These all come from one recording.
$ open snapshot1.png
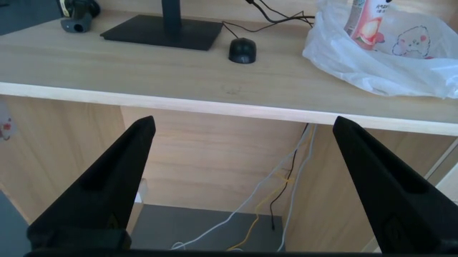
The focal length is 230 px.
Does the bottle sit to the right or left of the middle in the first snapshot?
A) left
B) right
B
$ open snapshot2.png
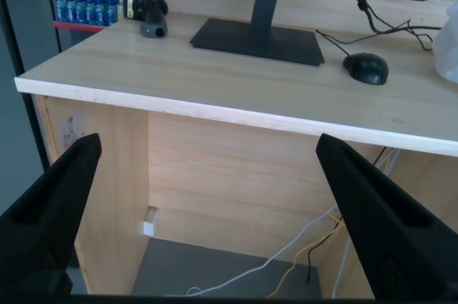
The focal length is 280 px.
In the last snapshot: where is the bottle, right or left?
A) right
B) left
B
